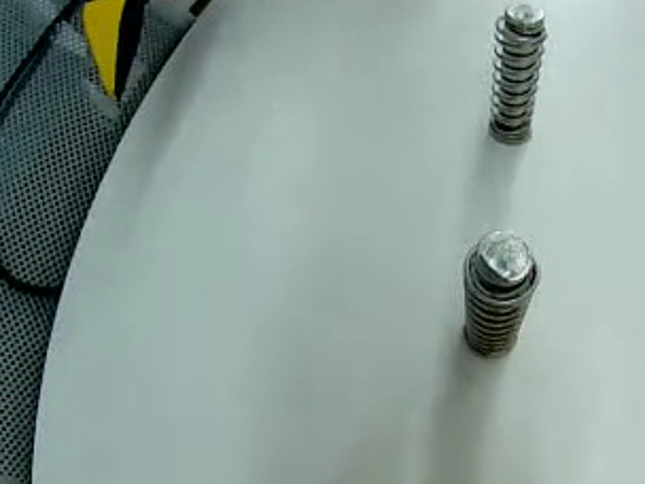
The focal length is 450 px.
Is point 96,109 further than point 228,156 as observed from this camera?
Yes

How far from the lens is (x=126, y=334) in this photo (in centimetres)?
17.7

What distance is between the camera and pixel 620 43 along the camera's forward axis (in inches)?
6.86

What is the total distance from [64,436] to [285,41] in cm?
21.8

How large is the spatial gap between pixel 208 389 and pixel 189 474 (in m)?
0.032

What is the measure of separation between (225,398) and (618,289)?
0.140m

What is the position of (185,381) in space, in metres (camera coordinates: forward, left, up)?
(0.158, 0.053, -0.048)

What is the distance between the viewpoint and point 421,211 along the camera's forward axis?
15.8cm

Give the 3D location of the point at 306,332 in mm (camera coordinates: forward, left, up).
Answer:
(150, 6, -30)

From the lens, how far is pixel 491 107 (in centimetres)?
15.7

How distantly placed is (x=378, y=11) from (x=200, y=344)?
7.32 inches

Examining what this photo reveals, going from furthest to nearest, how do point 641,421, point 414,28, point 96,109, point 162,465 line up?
point 96,109
point 414,28
point 162,465
point 641,421

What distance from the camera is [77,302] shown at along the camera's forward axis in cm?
19.7

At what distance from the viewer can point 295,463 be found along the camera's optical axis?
0.132 meters

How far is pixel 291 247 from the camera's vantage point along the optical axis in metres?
0.167

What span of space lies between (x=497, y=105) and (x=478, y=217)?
0.142 ft

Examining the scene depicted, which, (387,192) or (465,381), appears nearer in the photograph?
(465,381)

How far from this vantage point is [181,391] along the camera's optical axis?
157mm

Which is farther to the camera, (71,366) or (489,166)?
(71,366)

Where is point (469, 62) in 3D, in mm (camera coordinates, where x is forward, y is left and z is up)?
(187, -60, 85)

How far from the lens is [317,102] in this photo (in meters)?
0.198

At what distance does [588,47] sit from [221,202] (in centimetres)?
18.0

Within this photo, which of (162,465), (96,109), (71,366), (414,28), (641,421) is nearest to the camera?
(641,421)
